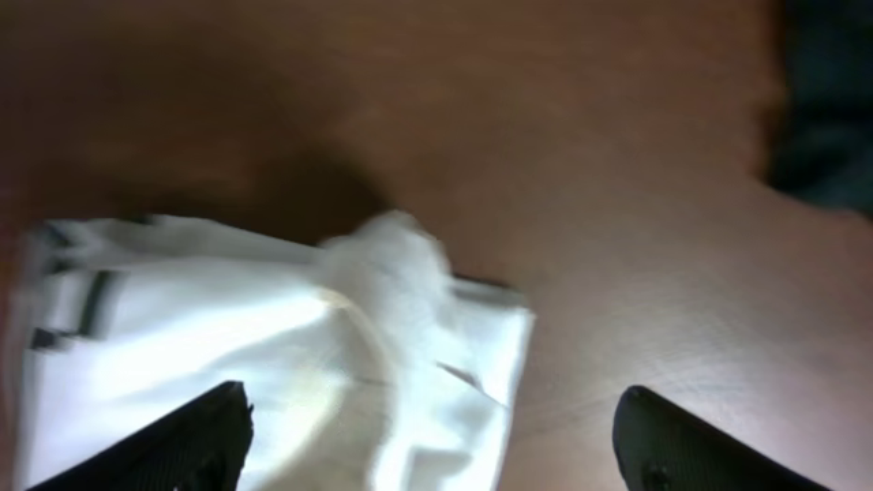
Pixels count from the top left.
Looking across the image horizontally, which side of the dark garment at pixel (823,158) are the gripper fingers on?
[A] right
[B] left
[B]
Tell me: right or left, which direction moves the gripper toward the white cloth at pixel (283,302)?
[A] right
[B] left
[B]
To land on the dark garment at pixel (823,158), should the white cloth at pixel (283,302) move up or down on screen?
[A] up
[B] down
[A]
Does pushing the gripper 30 cm ahead make its fingertips overshoot the dark garment at pixel (823,158)?
[A] Yes
[B] No
[A]
